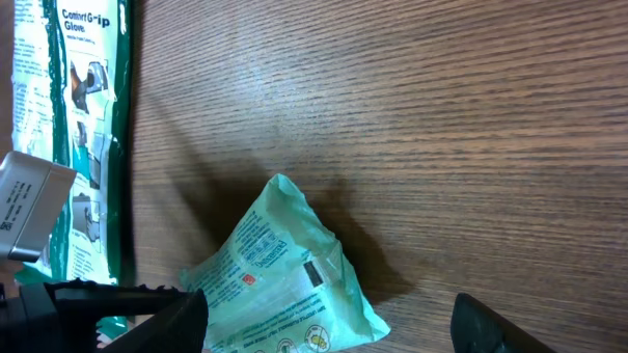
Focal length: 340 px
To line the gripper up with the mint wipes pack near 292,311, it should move 17 millimeters to the left and 43 millimeters down.
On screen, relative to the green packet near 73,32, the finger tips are lower.
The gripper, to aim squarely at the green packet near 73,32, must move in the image up.
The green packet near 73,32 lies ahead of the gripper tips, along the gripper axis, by 168 millimeters.
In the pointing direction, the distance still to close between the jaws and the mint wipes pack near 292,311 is 42 millimeters.
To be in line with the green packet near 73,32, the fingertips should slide 169 millimeters to the left.
